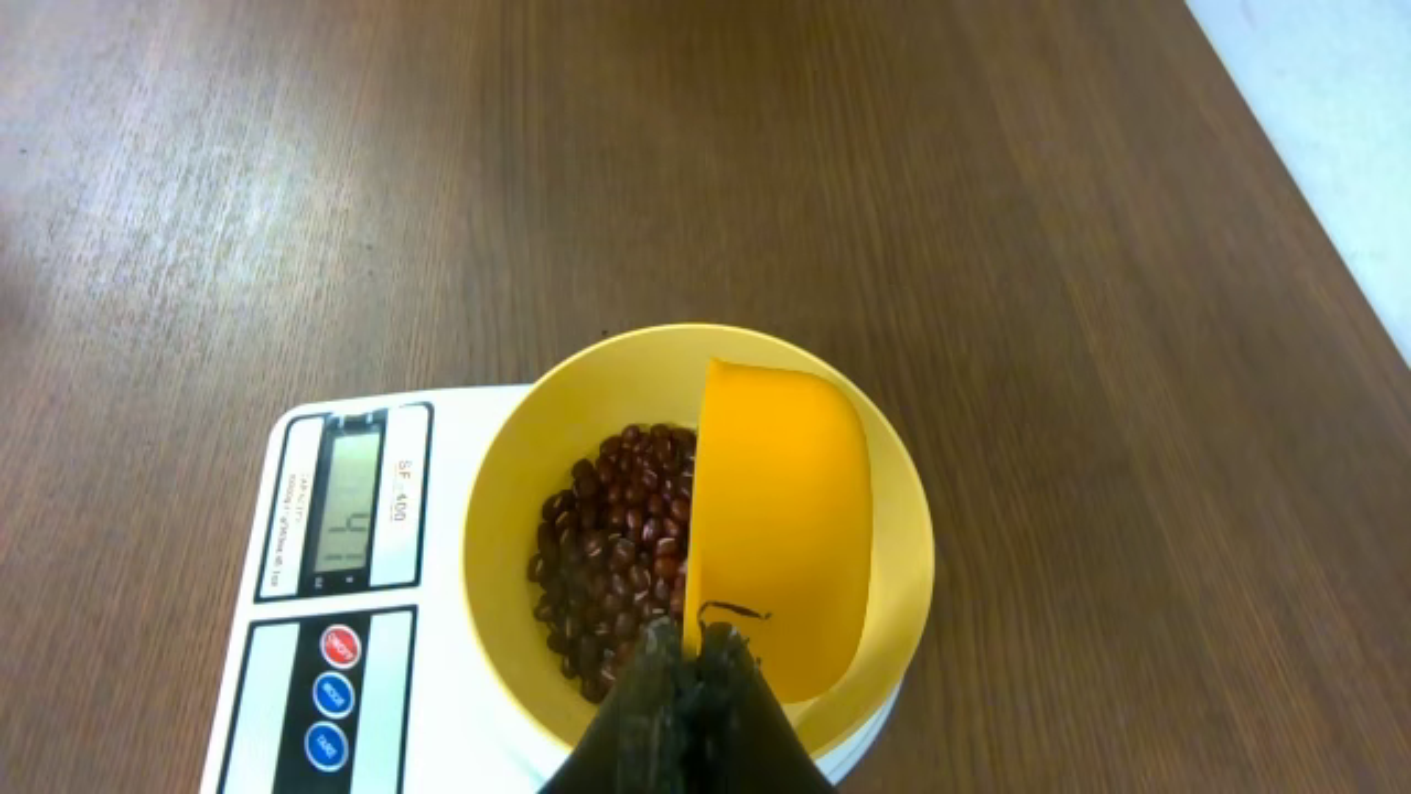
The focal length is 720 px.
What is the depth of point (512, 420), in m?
0.196
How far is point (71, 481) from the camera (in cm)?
26.5
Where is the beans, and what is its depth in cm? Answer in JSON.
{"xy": [618, 550], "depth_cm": 21.0}
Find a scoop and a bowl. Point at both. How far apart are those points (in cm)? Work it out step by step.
Scoop: at (781, 519), depth ≈ 11.7 cm
Bowl: at (508, 477), depth ≈ 19.9 cm
Gap across the image ≈ 6.6 cm
Depth gap = 19.9 − 11.7 = 8.2 cm
Total distance = √(gap across the image² + depth gap²) = √(6.6² + 8.2²) = 10.5 cm
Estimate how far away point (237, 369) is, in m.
0.290
